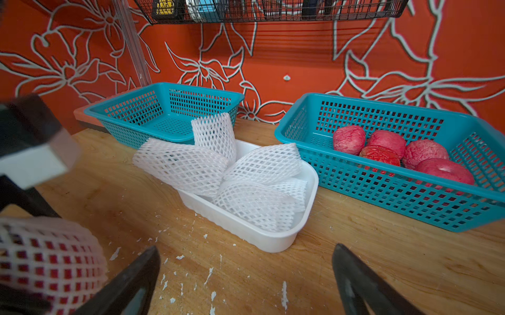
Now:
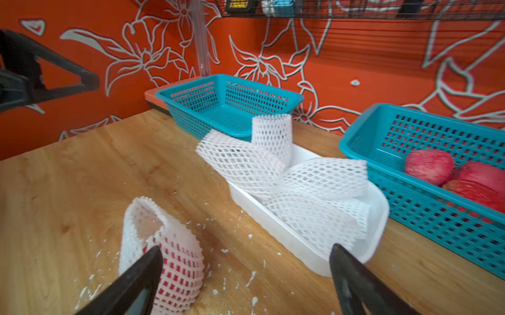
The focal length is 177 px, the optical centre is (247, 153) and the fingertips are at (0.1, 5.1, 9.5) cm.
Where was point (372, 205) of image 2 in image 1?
[308, 180]
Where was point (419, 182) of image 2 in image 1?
[339, 153]
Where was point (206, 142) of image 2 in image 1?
[143, 152]
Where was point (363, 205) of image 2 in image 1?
[301, 182]
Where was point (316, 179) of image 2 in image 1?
[257, 168]
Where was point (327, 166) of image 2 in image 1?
[265, 153]
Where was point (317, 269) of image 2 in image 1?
[268, 248]
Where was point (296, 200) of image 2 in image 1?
[241, 190]
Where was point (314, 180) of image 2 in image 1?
[255, 169]
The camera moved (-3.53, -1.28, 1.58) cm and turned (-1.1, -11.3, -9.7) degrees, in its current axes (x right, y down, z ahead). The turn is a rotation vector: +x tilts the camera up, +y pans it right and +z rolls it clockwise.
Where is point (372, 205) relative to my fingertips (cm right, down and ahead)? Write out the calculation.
Same point in image 1: (308, 180)
Lens distortion: small
With the camera's turn undone = (308, 180) rotated by (1.1, 11.3, 9.7) degrees = (344, 193)
Disparity in x = 344 - 372 = -28 px
Pixels from centre = 344 - 247 = 97 px
Depth = (focal length · move right - pixels from centre · move ahead) / disparity = (177 · (-3.53) - 97 · 1.58) / (-28) = (-624.81 - 153.26) / (-28) = -778.07 / (-28) = 27.8 cm
Right of the camera ≈ 19.8 cm
Down from the camera ≈ 7.7 cm
From the fingertips = (right, down, depth) - fingertips = (19.8, 7.7, 27.8) - (0.1, 5.1, 9.5) = (19.7, 2.6, 18.3) cm
Between the fingers? no
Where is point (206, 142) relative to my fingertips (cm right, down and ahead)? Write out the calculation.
Same point in image 1: (143, 152)
Lens distortion: small
With the camera's turn undone = (143, 152) rotated by (1.1, 11.3, 9.7) degrees = (187, 136)
Disparity in x = 187 - 206 = -19 px
Pixels from centre = 187 - 247 = -60 px
Depth = (focal length · move right - pixels from centre · move ahead) / disparity = (177 · (-3.53) - (-60) · 1.58) / (-19) = (-624.81 - (-94.8)) / (-19) = -530.01 / (-19) = 27.9 cm
Right of the camera ≈ -6.3 cm
Down from the camera ≈ -1.6 cm
From the fingertips = (right, down, depth) - fingertips = (-6.3, -1.6, 27.9) - (0.1, 5.1, 9.5) = (-6.4, -6.7, 18.4) cm
Between the fingers? no
